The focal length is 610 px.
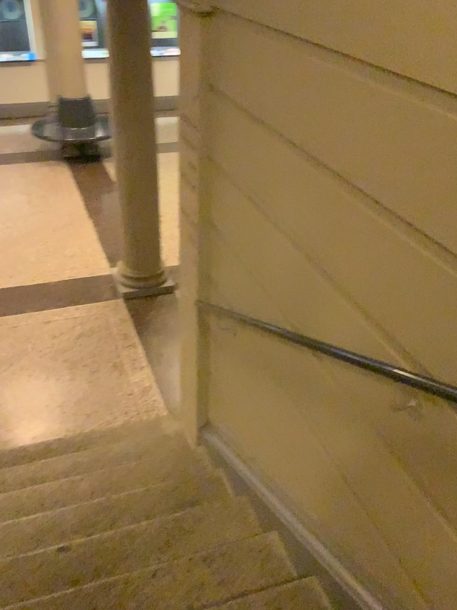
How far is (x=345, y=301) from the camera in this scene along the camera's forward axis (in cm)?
172

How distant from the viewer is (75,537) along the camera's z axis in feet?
9.10

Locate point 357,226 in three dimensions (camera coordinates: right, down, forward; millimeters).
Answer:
(338, -205, 1597)

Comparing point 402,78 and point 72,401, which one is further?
point 72,401

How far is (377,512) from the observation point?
173 centimetres

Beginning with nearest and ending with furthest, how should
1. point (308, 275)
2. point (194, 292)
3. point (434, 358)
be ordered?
1. point (434, 358)
2. point (308, 275)
3. point (194, 292)

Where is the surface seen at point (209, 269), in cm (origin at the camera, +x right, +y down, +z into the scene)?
(-9, -16, 283)

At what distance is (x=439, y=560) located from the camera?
1474 mm

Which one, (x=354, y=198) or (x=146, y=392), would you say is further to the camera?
(x=146, y=392)

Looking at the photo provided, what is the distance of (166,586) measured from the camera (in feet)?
7.60

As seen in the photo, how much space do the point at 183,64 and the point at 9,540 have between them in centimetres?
230

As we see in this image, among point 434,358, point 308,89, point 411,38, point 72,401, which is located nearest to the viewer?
point 411,38

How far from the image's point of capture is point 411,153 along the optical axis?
133 cm

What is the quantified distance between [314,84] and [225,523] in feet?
6.39

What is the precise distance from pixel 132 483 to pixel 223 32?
90.2 inches

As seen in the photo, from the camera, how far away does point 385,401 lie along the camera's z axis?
5.26ft

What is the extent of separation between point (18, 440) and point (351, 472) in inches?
115

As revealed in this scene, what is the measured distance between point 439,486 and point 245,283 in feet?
3.95

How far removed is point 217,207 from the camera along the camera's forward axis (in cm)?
260

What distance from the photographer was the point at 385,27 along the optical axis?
4.44 feet

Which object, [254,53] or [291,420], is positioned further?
[291,420]

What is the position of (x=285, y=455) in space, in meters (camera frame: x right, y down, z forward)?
(0.22, 0.58, 2.32)

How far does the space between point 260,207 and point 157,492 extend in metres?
1.73
